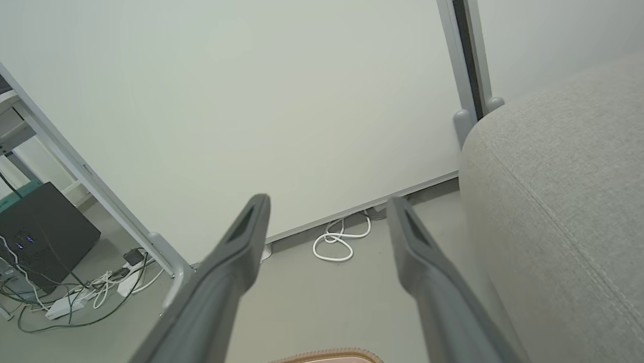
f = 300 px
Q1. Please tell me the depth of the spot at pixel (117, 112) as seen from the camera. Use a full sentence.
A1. The spot at pixel (117, 112) has a depth from the camera of 28.3 inches.

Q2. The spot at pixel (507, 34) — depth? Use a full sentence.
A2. The spot at pixel (507, 34) appears at a camera distance of 23.7 inches.

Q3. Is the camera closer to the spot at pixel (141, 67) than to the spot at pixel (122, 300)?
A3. yes

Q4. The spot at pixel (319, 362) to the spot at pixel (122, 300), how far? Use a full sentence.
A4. The distance of the spot at pixel (319, 362) from the spot at pixel (122, 300) is about 42.1 inches.

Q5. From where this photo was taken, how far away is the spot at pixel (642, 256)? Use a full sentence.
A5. From the lens, the spot at pixel (642, 256) is about 6.9 inches away.

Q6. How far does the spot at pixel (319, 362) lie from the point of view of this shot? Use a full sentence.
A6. Measured from the camera, the spot at pixel (319, 362) is 17.1 inches away.

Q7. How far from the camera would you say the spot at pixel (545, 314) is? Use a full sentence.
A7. From the viewpoint of this photo, the spot at pixel (545, 314) is 9.5 inches away.

